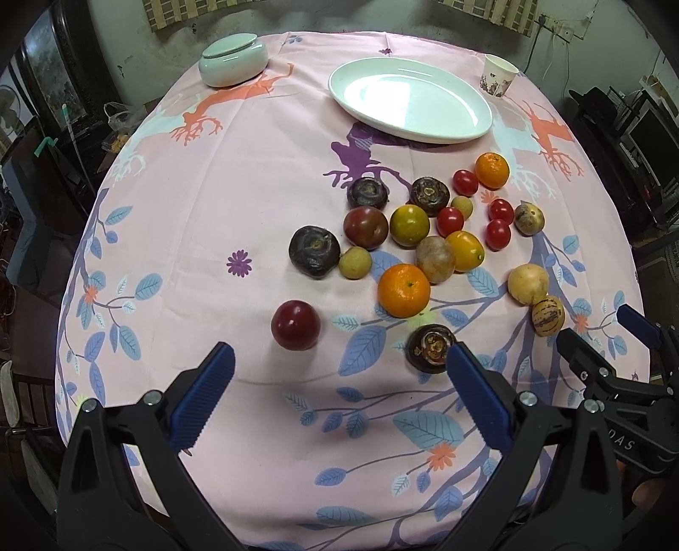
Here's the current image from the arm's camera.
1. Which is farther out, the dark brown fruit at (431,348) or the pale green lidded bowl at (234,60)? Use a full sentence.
Between the dark brown fruit at (431,348) and the pale green lidded bowl at (234,60), the object deeper in the scene is the pale green lidded bowl.
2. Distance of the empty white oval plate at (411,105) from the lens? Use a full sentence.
Measured from the camera, the empty white oval plate at (411,105) is 335 mm away.
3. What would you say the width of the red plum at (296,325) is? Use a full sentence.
Side to side, the width of the red plum at (296,325) is about 38 mm.
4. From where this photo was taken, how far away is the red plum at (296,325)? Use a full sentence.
The red plum at (296,325) appears at a camera distance of 189 mm.
